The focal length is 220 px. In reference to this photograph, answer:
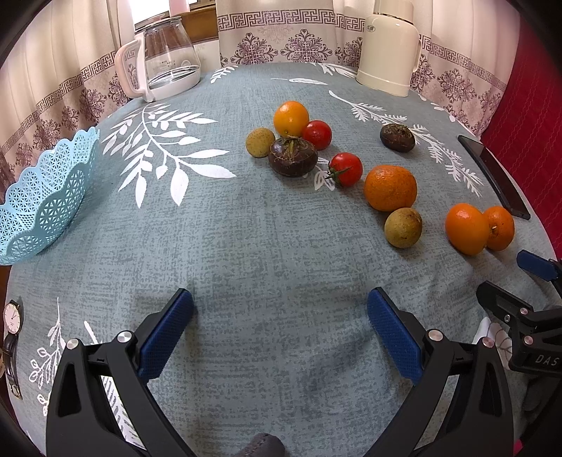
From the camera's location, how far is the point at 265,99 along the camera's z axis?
0.278 meters

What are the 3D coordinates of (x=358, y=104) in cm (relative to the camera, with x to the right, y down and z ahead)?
(11.8, -18.9, 27.0)

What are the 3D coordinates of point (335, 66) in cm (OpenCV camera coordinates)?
(14.8, -42.7, 43.1)

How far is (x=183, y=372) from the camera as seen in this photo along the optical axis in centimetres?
8.6

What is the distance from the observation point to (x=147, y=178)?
7.06 inches

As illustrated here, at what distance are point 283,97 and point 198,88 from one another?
20.8 cm

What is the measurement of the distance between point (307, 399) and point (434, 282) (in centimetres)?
10.1

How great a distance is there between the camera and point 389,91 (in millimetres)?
339

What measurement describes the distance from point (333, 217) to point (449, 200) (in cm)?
12.5

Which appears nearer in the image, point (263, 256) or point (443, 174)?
point (263, 256)

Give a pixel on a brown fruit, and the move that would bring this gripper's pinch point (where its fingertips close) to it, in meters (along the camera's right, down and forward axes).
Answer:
(403,227), offset (0.076, -0.036, -0.014)

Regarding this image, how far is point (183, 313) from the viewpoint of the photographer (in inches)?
3.76

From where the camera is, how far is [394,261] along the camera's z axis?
0.120 m

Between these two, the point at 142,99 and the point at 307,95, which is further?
the point at 142,99

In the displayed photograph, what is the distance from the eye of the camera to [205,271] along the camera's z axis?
12.1 cm

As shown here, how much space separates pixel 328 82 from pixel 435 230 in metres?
0.353

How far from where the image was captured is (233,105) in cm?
27.0

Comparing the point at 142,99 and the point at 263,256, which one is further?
the point at 142,99
